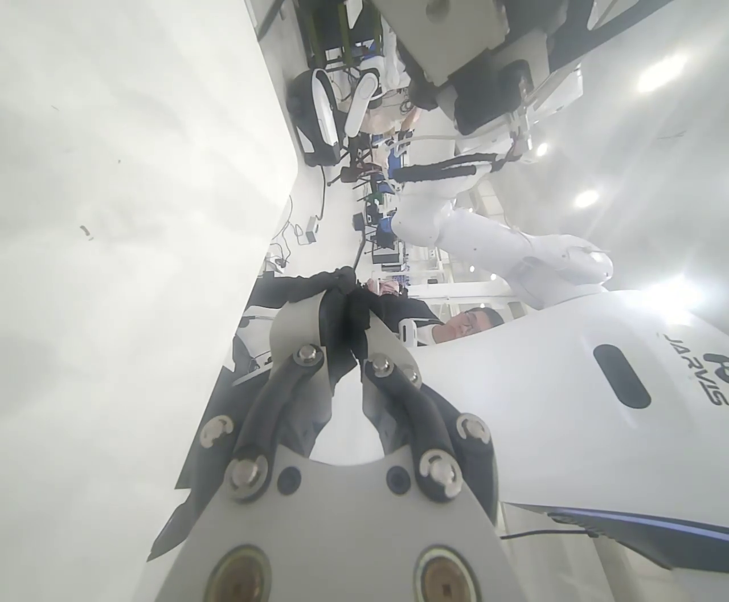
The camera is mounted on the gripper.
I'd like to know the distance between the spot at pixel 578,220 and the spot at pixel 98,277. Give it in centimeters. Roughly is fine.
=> 541 centimeters
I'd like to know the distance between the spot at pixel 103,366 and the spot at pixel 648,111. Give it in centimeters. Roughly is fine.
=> 518 centimeters
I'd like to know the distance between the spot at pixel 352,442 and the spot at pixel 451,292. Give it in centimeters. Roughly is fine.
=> 537 centimeters
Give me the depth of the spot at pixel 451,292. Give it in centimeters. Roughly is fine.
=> 527 centimeters
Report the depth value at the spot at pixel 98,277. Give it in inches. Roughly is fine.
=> 9 inches
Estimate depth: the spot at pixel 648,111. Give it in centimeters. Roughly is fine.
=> 299 centimeters
